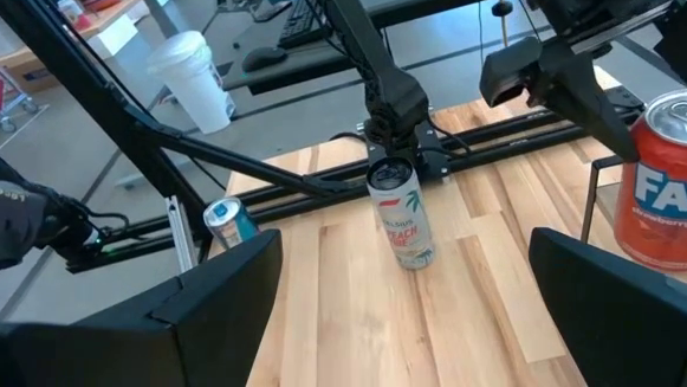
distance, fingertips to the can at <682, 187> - 20.9 cm
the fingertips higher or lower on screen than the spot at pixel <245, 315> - higher
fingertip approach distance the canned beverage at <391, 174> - 30.7 cm
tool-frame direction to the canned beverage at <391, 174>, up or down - down
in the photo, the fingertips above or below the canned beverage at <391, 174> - below
